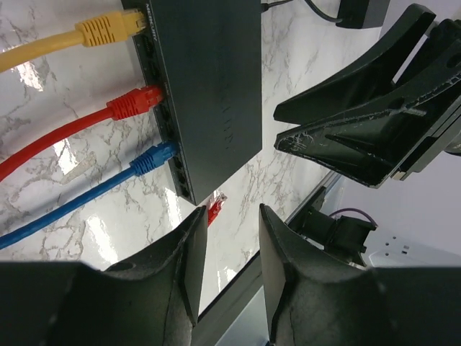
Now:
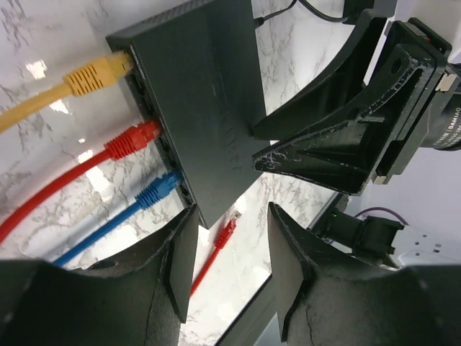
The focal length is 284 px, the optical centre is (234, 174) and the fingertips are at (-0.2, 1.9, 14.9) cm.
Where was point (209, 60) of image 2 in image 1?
[217, 34]
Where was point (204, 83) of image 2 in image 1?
[209, 57]
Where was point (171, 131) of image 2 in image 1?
[174, 99]
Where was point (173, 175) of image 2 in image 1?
[169, 145]
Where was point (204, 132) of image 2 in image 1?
[205, 106]
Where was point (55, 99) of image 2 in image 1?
[66, 45]
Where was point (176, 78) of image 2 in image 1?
[185, 46]
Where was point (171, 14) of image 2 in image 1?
out of view
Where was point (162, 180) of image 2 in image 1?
[158, 148]
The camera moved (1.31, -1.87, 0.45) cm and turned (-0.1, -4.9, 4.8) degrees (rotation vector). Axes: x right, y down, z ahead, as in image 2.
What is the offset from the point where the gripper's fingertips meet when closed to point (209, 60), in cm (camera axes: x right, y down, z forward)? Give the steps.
Same point in image 1: (217, 34)
Lens distortion: small
Without the rotation = (217, 34) rotated by (0.1, 4.9, -4.8) degrees = (230, 35)
Shift in y = 35 - 60 = -25 px
Pixels from centre = 35 - 174 = -139 px
Depth = (focal length * move down - pixels from centre * move ahead) / shift = (284 * (-1.87) - (-139) * 0.45) / (-25) = (-531.08 - (-62.55)) / (-25) = -468.53 / (-25) = 18.7 cm
Right of the camera = (x - centre x) * depth / focal length = (209 - 234) * 18.7 / 284 = -1.6 cm
Down from the camera = (y - centre y) * depth / focal length = (60 - 174) * 18.7 / 284 = -7.5 cm
From the fingertips = (right, down, depth) - fingertips = (-1.6, -7.5, 18.7) - (-0.2, 1.9, 14.9) = (-1.4, -9.4, 3.8) cm
Would the fingertips close on that exact spot? no
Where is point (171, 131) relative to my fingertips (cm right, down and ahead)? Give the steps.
Same point in image 1: (174, 99)
Lens distortion: small
Without the rotation = (174, 99) rotated by (0.1, 4.9, -4.8) degrees = (193, 104)
Shift in y = 104 - 131 = -27 px
Pixels from centre = 104 - 174 = -70 px
Depth = (focal length * move down - pixels from centre * move ahead) / shift = (284 * (-1.87) - (-70) * 0.45) / (-27) = (-531.08 - (-31.5)) / (-27) = -499.58 / (-27) = 18.5 cm
Right of the camera = (x - centre x) * depth / focal length = (171 - 234) * 18.5 / 284 = -4.1 cm
Down from the camera = (y - centre y) * depth / focal length = (131 - 174) * 18.5 / 284 = -2.8 cm
From the fingertips = (right, down, depth) - fingertips = (-4.1, -2.8, 18.5) - (-0.2, 1.9, 14.9) = (-3.9, -4.7, 3.6) cm
Would the fingertips close on that exact spot? no
